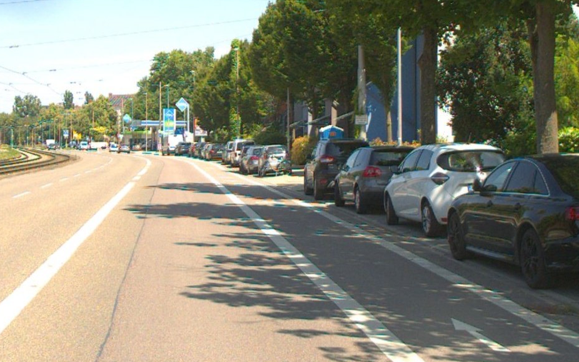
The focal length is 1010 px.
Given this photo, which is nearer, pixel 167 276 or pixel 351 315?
pixel 351 315

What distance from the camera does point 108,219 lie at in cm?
1985

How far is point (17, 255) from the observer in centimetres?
1367

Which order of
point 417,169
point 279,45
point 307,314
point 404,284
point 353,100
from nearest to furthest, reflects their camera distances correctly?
point 307,314 < point 404,284 < point 417,169 < point 353,100 < point 279,45

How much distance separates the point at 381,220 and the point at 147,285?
11268mm

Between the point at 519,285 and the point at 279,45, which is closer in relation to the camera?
the point at 519,285

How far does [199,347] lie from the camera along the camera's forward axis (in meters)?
7.67

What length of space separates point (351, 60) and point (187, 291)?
47.5 m

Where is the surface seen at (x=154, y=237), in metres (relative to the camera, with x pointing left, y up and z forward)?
(2.21, -0.88, 16.40)

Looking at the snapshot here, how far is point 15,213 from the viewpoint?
21997 millimetres

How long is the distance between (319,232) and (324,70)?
124ft

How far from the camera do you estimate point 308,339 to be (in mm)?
8313

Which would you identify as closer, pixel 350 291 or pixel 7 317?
pixel 7 317

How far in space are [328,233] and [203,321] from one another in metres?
9.90

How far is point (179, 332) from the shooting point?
8.34 m

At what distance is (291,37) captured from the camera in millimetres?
55779

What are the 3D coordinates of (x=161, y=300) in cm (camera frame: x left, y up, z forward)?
(128, -113, 1004)

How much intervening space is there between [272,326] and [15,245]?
7405 mm

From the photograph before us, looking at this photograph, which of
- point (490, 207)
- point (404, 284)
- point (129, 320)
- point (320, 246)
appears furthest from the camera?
point (320, 246)

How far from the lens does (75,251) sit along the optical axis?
14.0 meters

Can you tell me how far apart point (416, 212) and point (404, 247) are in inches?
95.1

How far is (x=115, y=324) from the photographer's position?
28.2ft

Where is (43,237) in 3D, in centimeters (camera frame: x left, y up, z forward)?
(401, -88, 1624)
